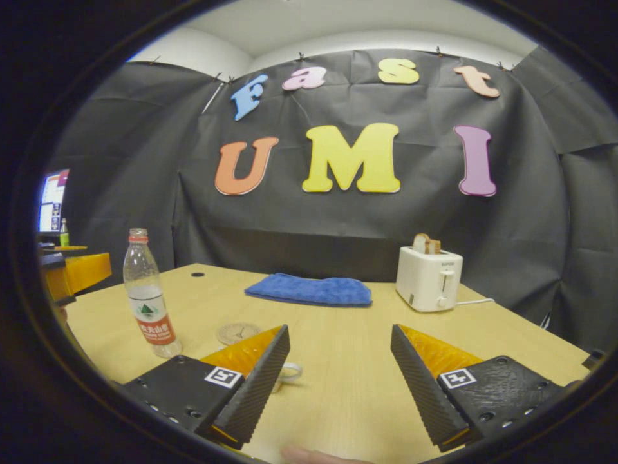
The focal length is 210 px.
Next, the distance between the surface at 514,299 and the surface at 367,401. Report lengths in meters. Around 0.827 meters.
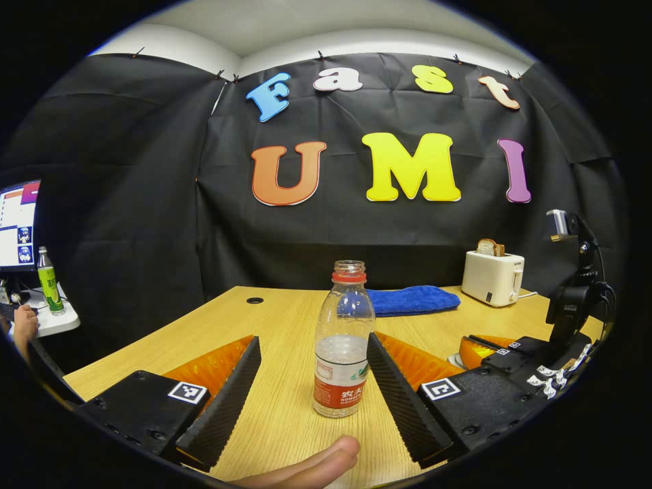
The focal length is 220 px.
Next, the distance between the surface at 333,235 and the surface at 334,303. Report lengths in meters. Around 0.527 meters.
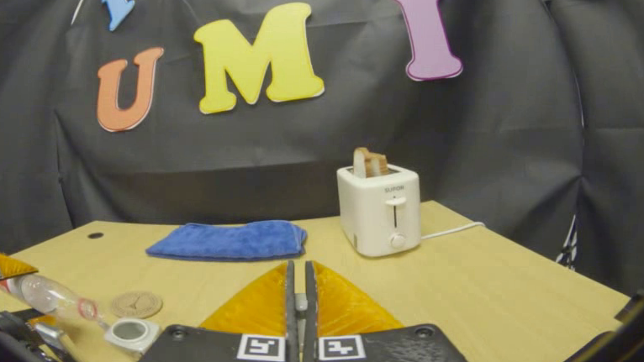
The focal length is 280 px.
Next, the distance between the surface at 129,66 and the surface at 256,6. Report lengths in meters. Around 0.540 meters.
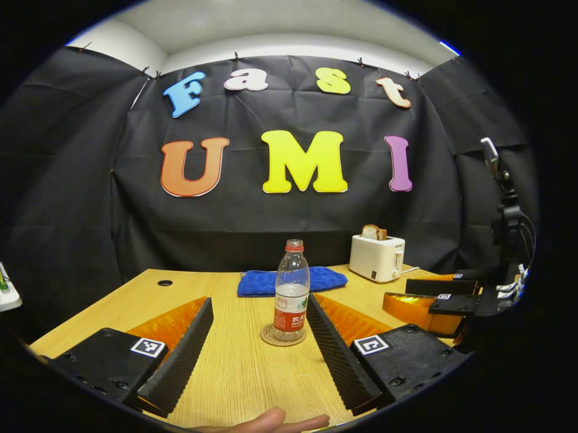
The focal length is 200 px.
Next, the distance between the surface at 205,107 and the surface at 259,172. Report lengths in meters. Around 0.459 meters.
